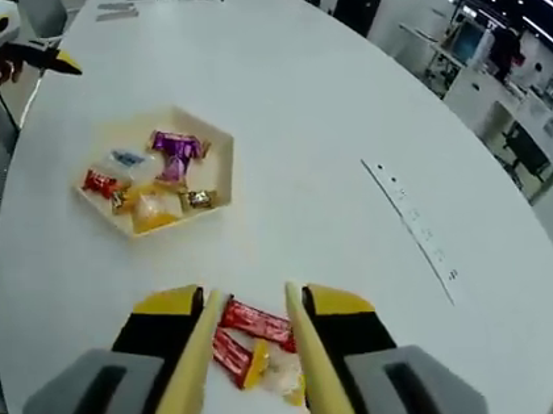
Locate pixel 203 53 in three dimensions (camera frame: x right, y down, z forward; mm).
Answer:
(-171, -363, 568)

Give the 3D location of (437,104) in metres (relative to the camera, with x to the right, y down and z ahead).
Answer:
(0.566, -0.329, 0.793)

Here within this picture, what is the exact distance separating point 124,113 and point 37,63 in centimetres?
17.5

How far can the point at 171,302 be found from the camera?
0.297 ft

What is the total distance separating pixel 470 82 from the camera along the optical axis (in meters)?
1.620

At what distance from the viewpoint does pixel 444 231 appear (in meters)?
0.426

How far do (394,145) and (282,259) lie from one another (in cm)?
37.4

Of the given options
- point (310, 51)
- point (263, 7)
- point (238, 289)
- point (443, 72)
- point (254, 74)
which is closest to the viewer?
point (238, 289)

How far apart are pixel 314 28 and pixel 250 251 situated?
99.2cm

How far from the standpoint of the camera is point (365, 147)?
1.642ft

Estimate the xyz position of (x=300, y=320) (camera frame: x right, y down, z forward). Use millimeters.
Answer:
(9, 39, 90)

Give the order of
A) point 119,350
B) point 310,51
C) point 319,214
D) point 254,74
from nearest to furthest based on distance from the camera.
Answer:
point 119,350 < point 319,214 < point 254,74 < point 310,51

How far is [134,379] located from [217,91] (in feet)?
1.678

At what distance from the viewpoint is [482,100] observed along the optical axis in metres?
1.593

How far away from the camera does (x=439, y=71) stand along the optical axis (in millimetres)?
2710

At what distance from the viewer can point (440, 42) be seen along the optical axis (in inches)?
73.25

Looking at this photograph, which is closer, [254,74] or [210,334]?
[210,334]

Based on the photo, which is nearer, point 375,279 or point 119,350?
point 119,350

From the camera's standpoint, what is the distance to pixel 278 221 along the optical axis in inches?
13.87

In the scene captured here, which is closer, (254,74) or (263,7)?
(254,74)

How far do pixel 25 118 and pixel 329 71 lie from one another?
725 millimetres

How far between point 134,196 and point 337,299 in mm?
273

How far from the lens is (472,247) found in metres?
0.423
